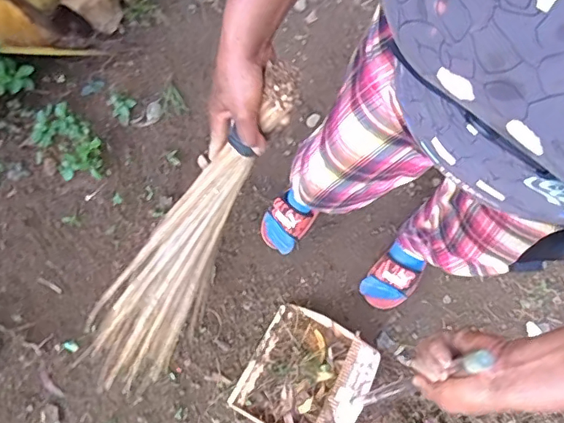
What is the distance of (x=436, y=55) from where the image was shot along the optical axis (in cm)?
28.4

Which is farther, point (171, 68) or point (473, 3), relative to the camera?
point (171, 68)

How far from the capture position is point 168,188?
4.215 ft

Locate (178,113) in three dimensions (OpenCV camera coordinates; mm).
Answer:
(-267, -253, 1315)

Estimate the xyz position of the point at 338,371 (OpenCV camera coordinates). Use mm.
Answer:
(122, 342, 1088)

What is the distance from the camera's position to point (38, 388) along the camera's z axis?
45.28 inches

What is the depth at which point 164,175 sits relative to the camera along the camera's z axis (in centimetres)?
129.4

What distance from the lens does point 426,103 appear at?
0.398m

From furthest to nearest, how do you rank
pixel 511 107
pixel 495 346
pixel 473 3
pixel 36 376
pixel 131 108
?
pixel 131 108, pixel 36 376, pixel 495 346, pixel 511 107, pixel 473 3

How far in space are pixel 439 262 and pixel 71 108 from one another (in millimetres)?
965

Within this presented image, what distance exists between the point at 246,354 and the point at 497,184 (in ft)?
2.969

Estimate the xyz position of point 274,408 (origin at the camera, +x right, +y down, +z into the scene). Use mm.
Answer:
(-16, 426, 1100)

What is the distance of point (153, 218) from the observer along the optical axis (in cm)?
126.3

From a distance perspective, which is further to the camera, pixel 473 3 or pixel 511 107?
pixel 511 107

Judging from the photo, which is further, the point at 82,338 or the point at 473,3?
the point at 82,338

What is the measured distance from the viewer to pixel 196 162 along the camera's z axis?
4.297 ft

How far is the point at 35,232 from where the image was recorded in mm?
1235

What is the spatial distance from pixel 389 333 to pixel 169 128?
752mm

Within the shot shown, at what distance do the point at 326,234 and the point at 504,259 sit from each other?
613 millimetres

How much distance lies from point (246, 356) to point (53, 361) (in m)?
0.440

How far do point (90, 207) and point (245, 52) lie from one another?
885mm

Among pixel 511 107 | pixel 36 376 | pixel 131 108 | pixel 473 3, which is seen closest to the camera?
pixel 473 3

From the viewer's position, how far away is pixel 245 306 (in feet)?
4.037
